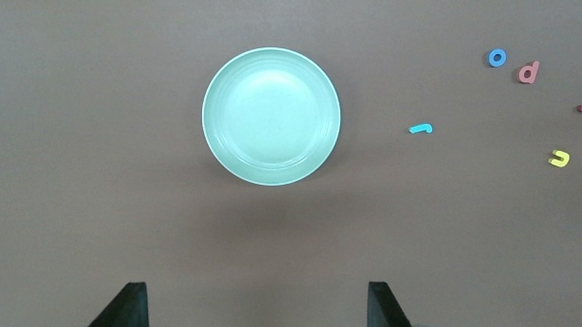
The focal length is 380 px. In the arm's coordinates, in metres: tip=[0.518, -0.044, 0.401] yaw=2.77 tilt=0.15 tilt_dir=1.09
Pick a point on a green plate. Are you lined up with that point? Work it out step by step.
Green plate: at (272, 118)
Going straight down, the gripper lands at: (279, 127)
Offset right in the image ≈ -0.011 m
Offset up in the image ≈ 0.014 m
Image right, in the arm's axes = (cos(yaw), sin(yaw)) = (cos(2.77), sin(2.77)) = (-0.932, 0.363)
Image up, in the arm's axes = (-sin(yaw), cos(yaw)) = (-0.363, -0.932)
Move = offset right × image right + offset up × image up = -0.011 × (-0.932, 0.363) + 0.014 × (-0.363, -0.932) = (0.005, -0.017) m
New position = tip + move = (0.518, -0.044) + (0.005, -0.017) = (0.523, -0.061) m
Distance to move = √(0.005² + (-0.017)²) = 0.018 m
Lined up (within 0.02 m)? 0.018 < 0.02, so yes
